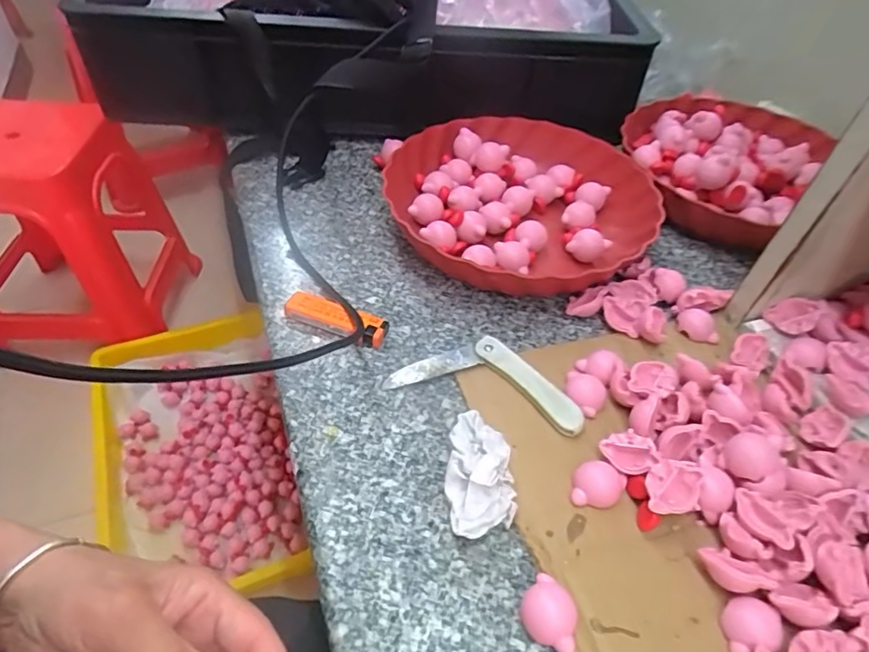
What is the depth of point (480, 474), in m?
0.321
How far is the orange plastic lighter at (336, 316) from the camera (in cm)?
42.3
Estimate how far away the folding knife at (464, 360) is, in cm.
39.5
